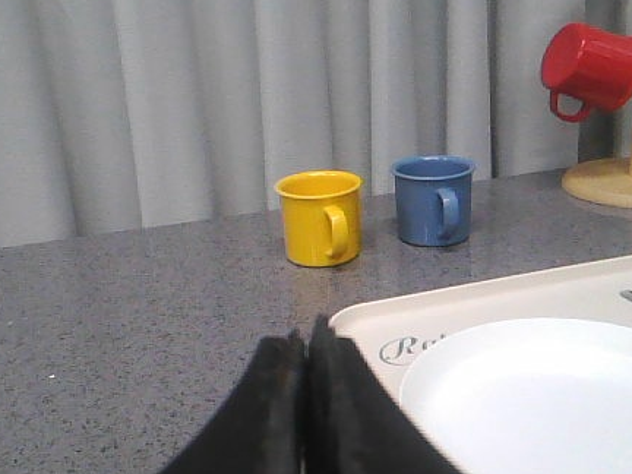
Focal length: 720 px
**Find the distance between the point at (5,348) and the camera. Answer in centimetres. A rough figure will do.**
In camera coordinates, the point at (5,348) has a depth of 53 cm.

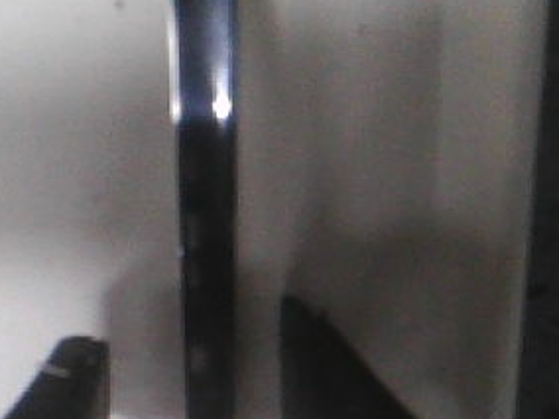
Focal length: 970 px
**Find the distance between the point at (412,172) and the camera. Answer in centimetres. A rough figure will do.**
In camera coordinates, the point at (412,172) has a depth of 12 cm.

